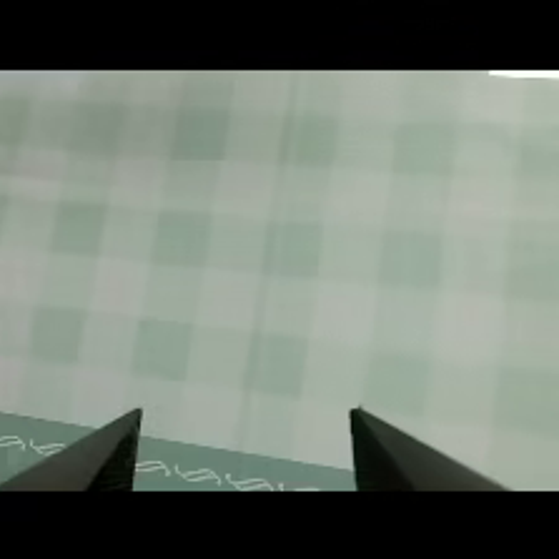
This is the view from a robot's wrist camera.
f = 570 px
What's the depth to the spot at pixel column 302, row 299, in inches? 15 in
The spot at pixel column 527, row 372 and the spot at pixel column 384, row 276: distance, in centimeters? 10 cm
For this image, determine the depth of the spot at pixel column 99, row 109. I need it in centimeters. 45 cm
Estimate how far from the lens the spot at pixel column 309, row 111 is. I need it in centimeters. 42 cm
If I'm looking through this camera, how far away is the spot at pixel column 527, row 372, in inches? 14 in
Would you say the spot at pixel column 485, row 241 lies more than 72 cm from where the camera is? no
